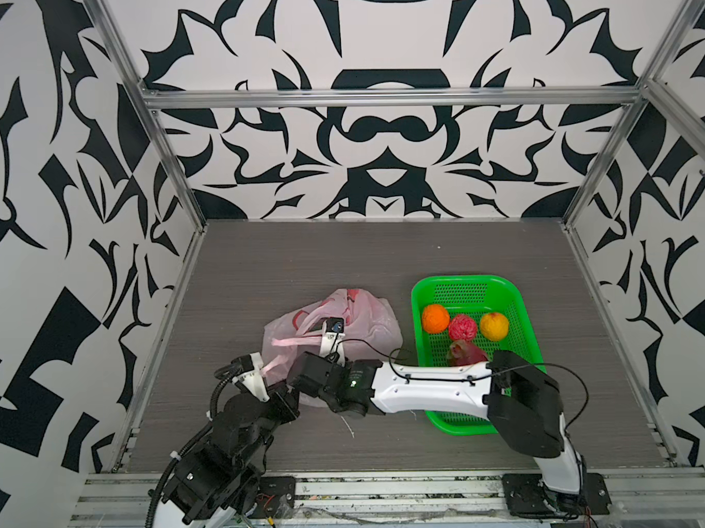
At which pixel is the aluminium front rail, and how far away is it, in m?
(651, 497), 0.776 m
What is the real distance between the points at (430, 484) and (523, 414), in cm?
40.0
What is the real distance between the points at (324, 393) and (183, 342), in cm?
56.0
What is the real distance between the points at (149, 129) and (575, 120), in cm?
111.0
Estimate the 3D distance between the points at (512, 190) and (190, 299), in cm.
100.6
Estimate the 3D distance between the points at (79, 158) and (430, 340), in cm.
85.0
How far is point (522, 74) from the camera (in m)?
0.940
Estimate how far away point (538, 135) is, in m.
1.070
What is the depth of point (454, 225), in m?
1.280
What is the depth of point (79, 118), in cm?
77.3
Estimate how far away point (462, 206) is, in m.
1.250
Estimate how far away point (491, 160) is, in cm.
113.8
